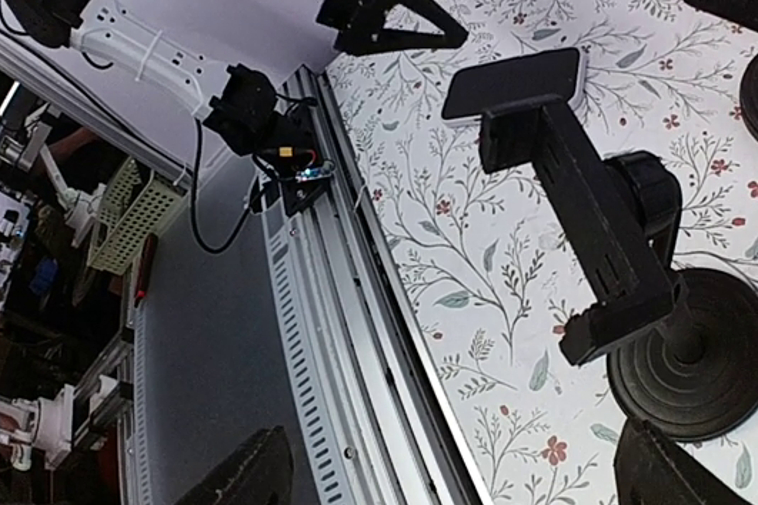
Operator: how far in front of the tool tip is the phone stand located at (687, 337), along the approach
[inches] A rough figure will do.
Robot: 5
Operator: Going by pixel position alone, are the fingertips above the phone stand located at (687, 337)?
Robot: no
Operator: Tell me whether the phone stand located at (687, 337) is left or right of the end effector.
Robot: right
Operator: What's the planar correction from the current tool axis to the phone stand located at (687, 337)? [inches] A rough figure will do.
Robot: 5 to the right and 3 down
